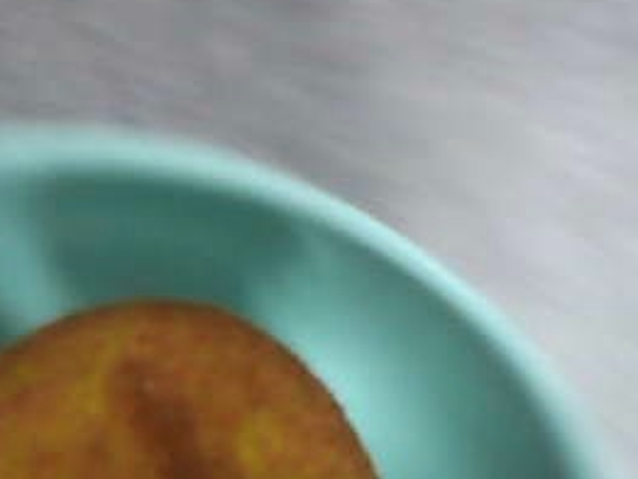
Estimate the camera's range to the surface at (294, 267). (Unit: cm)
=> Roughly 15.3 cm.
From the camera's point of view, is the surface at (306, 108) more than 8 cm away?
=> yes
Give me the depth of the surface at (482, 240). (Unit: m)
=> Roughly 0.177 m from the viewpoint.
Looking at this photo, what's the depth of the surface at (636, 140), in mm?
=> Depth: 177 mm.
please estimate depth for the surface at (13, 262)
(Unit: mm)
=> The camera is 147 mm from the surface at (13, 262).
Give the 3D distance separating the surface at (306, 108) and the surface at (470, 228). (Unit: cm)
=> Close to 3.2 cm.
